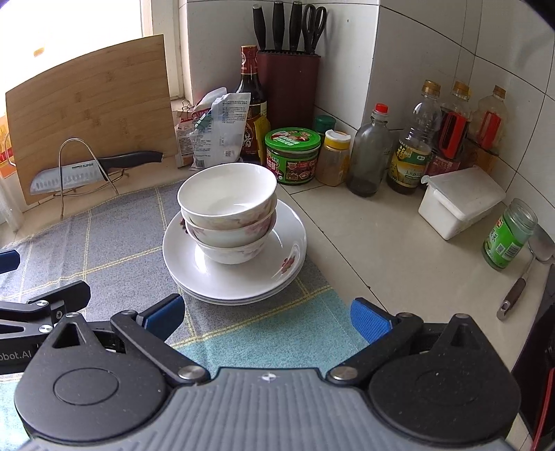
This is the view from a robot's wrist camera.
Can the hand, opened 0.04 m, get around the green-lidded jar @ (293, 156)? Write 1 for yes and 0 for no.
0
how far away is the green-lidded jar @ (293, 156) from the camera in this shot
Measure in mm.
429 mm
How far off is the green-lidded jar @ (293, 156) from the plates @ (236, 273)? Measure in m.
0.233 m
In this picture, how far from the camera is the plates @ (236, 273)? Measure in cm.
31.2 cm
